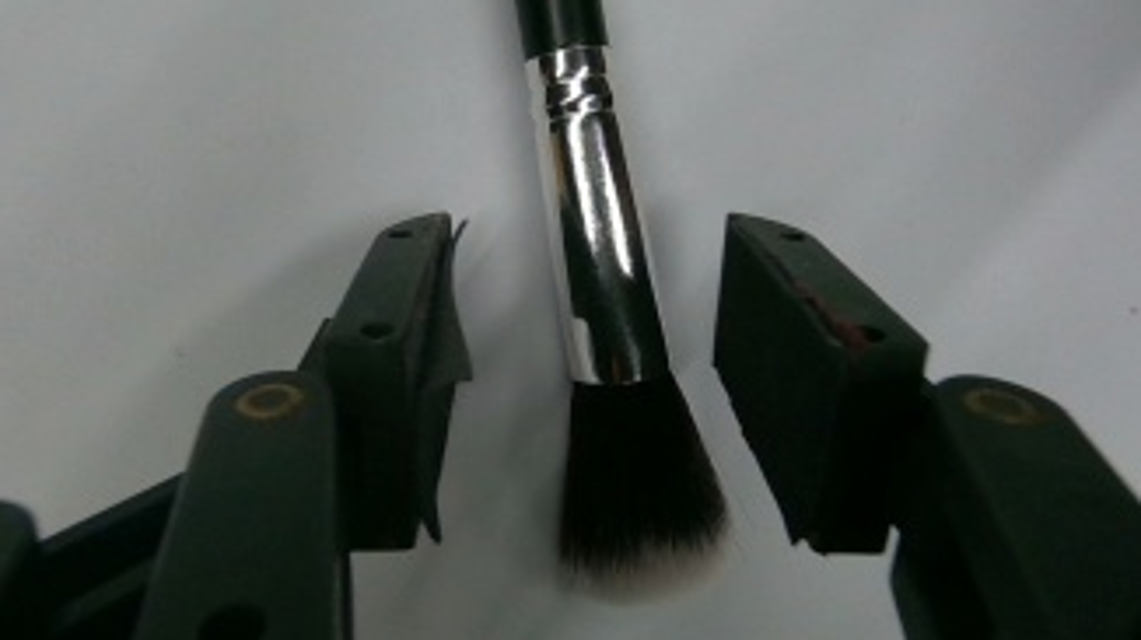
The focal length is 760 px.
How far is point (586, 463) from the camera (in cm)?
10.5
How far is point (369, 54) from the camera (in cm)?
11.0
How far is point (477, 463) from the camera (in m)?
0.12
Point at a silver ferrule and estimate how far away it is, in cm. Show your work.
Pixel: (603, 285)
Edges: (566, 52), (621, 383)
Size in pixels = √((621 − 566)² + (383 − 52)²) = 336 px
True size ≈ 4.5 cm
Distance = focal length × true size / size in pixels = 760 × 4.5 / 336 = 10.2 cm
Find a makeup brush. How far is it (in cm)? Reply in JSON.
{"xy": [642, 501], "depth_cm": 10.1}
